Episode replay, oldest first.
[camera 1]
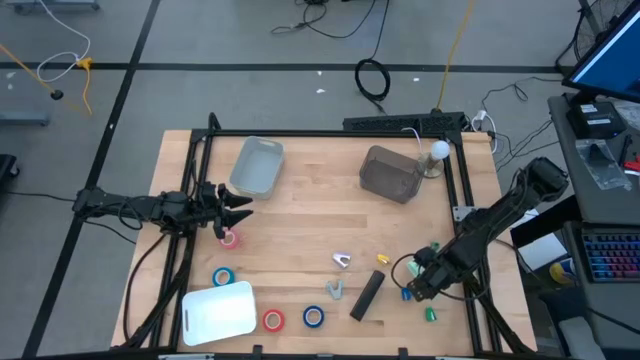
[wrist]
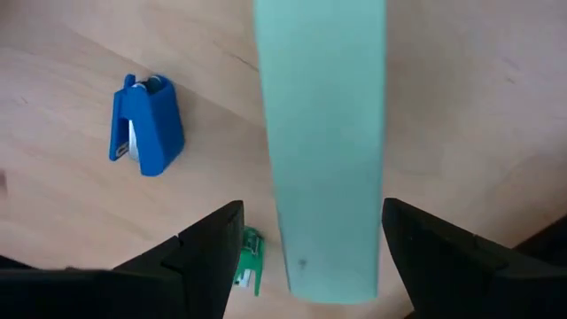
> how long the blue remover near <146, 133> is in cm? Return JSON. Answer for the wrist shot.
{"estimate_cm": 3.8}
